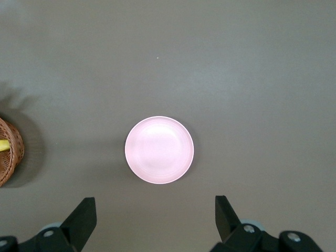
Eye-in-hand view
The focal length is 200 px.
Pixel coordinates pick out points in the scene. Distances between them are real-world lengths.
Input: how far apart the spot at x=184, y=163 and the spot at x=161, y=41
Output: 35.3 cm.
Input: how far away is the pale pink plate at x=159, y=149 from the camera in this shot
Output: 59.5 cm.
Input: i need the depth for the spot at x=184, y=163
Output: 58.9 cm.
Input: Estimate the camera's range to the spot at x=161, y=41.
Output: 57.1 cm.
Input: Let me know the depth of the spot at x=316, y=89.
Output: 56.9 cm.
